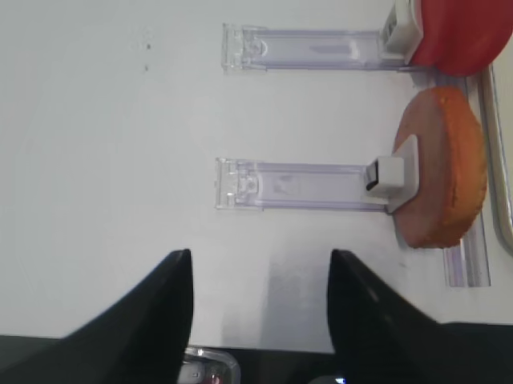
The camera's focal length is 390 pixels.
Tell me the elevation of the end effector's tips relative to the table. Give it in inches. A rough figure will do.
6 inches
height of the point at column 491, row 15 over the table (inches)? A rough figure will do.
3 inches
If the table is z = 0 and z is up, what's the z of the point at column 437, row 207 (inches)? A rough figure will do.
3 inches
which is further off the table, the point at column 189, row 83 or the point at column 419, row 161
the point at column 419, row 161
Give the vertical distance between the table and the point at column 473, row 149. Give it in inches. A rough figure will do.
4 inches
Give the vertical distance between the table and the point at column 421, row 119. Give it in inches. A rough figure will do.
3 inches
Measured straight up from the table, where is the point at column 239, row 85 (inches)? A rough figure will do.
0 inches
